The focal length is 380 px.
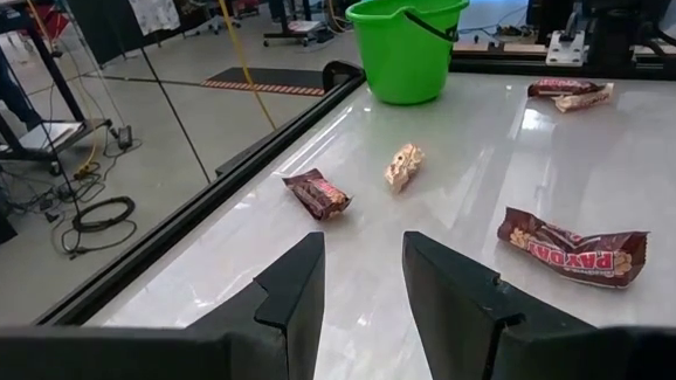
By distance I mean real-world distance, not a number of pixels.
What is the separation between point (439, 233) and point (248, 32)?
5193 mm

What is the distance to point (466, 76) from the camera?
63.4 centimetres

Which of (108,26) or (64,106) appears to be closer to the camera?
(64,106)

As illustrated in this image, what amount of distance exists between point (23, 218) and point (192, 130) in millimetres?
1098

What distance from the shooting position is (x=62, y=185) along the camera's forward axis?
2.209 metres

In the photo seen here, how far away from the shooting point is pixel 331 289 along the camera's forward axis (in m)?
0.298

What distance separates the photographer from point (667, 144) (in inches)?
15.95

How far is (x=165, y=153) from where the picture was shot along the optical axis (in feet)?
7.916

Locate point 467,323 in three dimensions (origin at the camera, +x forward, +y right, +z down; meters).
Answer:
(0.068, 0.023, 0.024)

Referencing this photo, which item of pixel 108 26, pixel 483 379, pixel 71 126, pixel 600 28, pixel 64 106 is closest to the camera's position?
pixel 483 379

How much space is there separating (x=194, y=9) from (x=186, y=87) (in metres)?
2.591

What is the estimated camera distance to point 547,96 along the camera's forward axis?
1.711 feet

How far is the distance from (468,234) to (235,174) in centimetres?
26.2

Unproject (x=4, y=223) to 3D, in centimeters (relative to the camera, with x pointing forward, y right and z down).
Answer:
(182.9, -166.2, 16.9)

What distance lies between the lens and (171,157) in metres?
2.371

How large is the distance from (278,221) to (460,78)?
41.9 cm

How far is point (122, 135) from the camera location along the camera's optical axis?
2.708 meters

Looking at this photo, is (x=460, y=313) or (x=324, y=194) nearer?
(x=460, y=313)

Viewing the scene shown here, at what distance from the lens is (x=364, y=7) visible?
566 mm

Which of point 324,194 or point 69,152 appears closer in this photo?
point 324,194

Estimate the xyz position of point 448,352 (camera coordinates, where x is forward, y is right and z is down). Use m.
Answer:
(0.077, 0.022, 0.033)

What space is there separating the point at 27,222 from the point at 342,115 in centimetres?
216.3

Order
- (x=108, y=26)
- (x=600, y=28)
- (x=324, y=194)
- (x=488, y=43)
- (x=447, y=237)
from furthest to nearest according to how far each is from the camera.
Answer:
1. (x=108, y=26)
2. (x=488, y=43)
3. (x=600, y=28)
4. (x=324, y=194)
5. (x=447, y=237)
